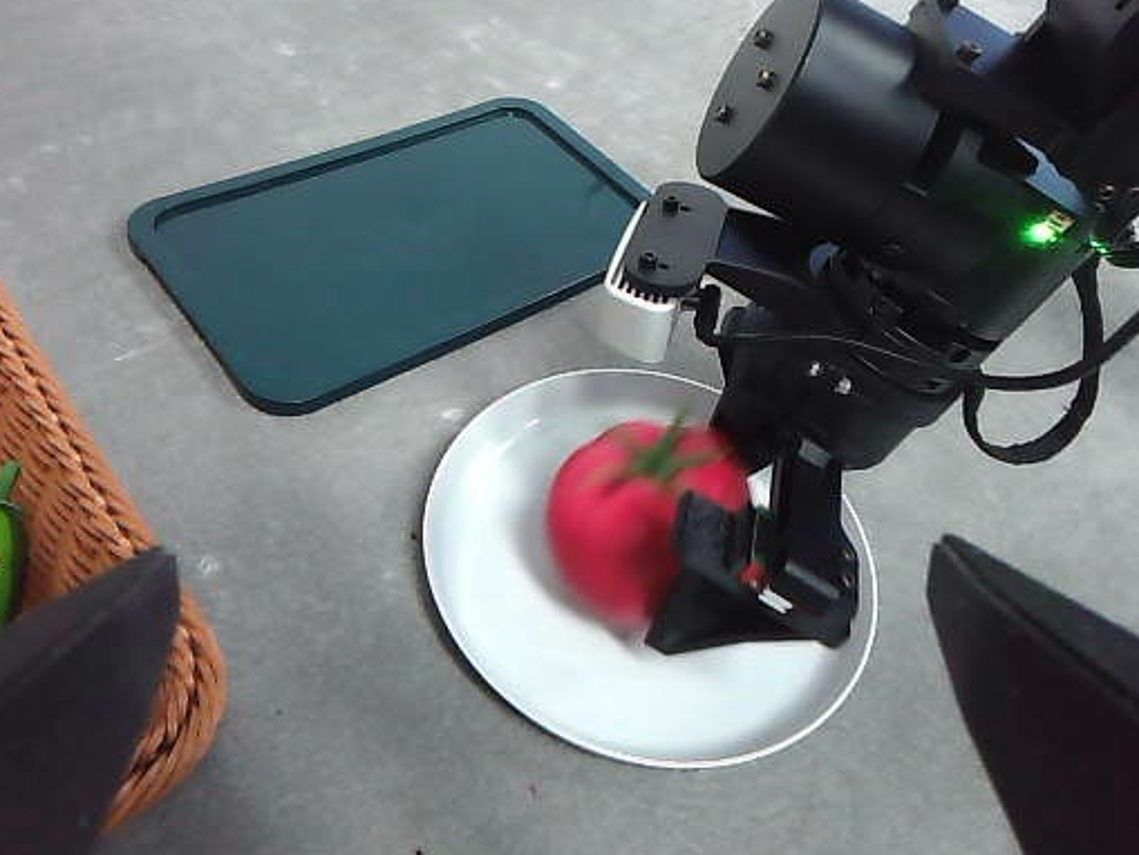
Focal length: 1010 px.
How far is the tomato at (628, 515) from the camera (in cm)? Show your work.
Physical size ≈ 8.1 cm
Edge pixels: (569, 586), (702, 428)
Size in pixels = √((702 − 569)² + (586 − 428)²) = 207 px
Distance from the camera = focal length × physical size / size in pixels = 1010 × 8.1 / 207 = 39.5 cm
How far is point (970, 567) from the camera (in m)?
0.111
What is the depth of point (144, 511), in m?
0.415
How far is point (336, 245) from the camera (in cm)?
54.4
